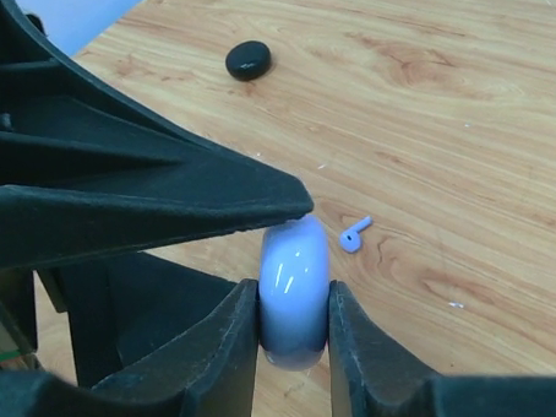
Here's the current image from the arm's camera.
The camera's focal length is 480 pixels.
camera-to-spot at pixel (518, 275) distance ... 0.301 m
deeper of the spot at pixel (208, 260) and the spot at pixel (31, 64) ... The spot at pixel (208, 260)
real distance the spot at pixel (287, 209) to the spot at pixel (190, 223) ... 0.026 m
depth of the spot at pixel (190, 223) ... 0.117 m
